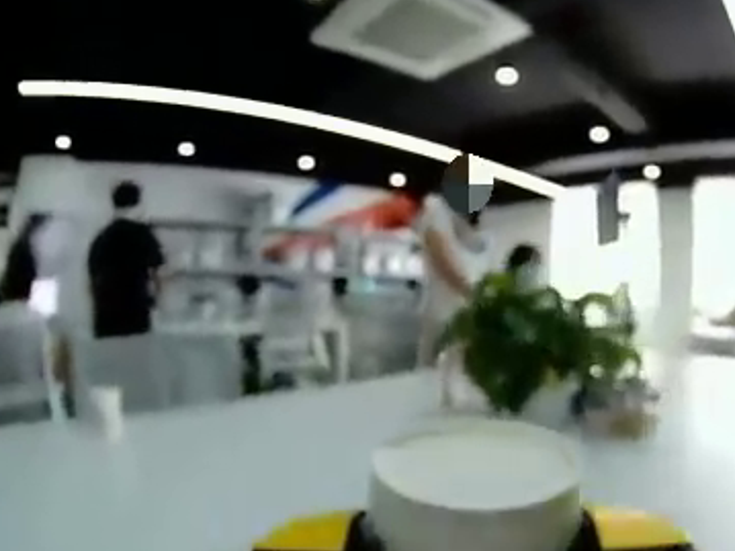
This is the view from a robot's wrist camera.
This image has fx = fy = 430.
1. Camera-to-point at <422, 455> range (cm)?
In this image, the depth of the point at <422, 455> is roughly 10 cm.
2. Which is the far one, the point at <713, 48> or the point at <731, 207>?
As for the point at <713, 48> and the point at <731, 207>, the farther away is the point at <731, 207>.
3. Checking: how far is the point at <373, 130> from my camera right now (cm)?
Relative to the camera, the point at <373, 130> sits at a depth of 409 cm.
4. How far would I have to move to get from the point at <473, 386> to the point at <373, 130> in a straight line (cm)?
Between the point at <473, 386> and the point at <373, 130>, the distance is 366 cm.
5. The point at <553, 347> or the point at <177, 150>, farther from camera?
Of the pair the point at <553, 347> and the point at <177, 150>, the one farther out is the point at <177, 150>.
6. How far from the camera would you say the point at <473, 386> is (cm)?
The estimated depth of the point at <473, 386> from the camera is 81 cm.
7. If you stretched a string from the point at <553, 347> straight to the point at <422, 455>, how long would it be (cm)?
Taking depth into account, the point at <553, 347> and the point at <422, 455> are 66 cm apart.
